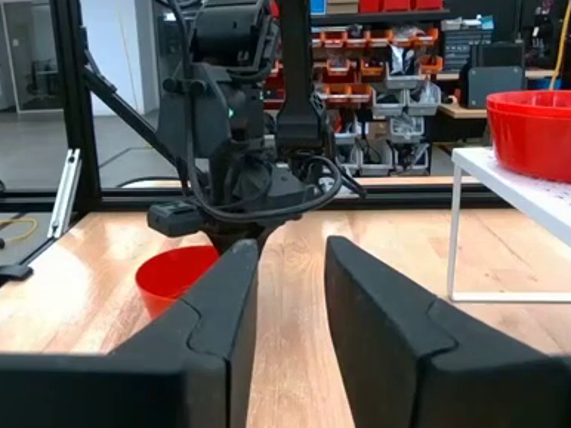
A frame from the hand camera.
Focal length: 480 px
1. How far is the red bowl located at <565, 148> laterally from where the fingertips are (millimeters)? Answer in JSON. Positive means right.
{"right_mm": 215}
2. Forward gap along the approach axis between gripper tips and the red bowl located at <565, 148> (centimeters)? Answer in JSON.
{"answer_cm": 21.8}
